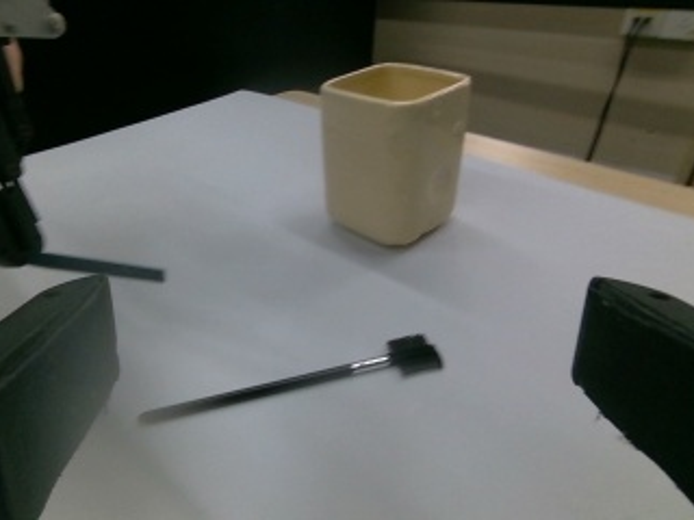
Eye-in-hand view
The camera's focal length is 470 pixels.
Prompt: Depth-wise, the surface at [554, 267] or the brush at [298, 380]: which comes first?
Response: The brush at [298, 380] is closer to the camera.

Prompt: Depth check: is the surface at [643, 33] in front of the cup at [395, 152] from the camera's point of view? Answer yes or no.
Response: No.

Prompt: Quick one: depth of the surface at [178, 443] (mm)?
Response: Roughly 223 mm.

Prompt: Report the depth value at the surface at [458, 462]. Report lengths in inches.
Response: Roughly 8.6 in.

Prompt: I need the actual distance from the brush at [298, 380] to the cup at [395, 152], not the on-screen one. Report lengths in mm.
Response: Roughly 154 mm in a straight line.

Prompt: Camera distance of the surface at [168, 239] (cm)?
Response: That's 37.1 cm.

